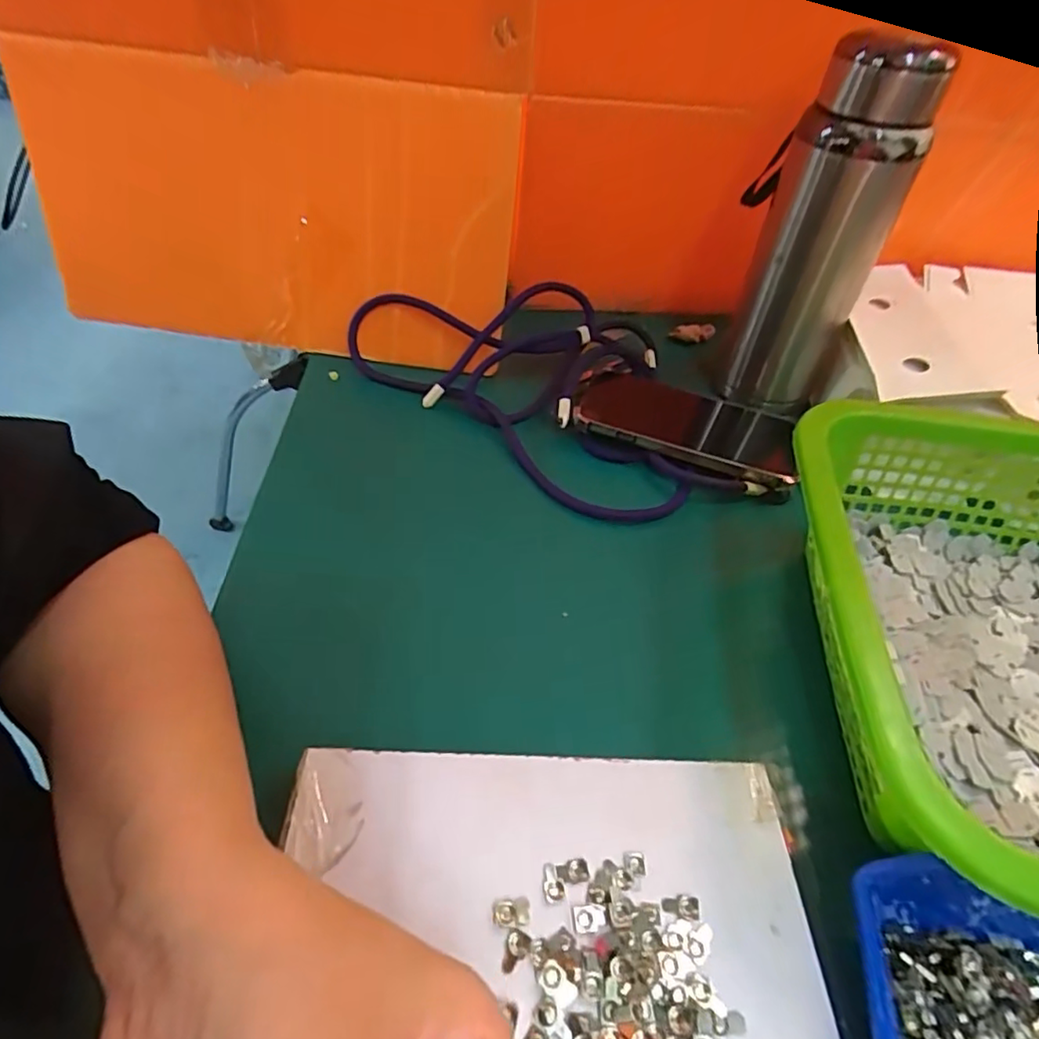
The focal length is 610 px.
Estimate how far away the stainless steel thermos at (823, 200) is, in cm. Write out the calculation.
Edge pixels: (901, 35), (728, 401)
Physical size across the line of sight ≈ 28.9 cm
Size in the image = √((901 - 728)² + (401 - 35)²) = 405 px
Distance from the camera = focal length × physical size / size in the image = 610 × 28.9 / 405 = 43.5 cm
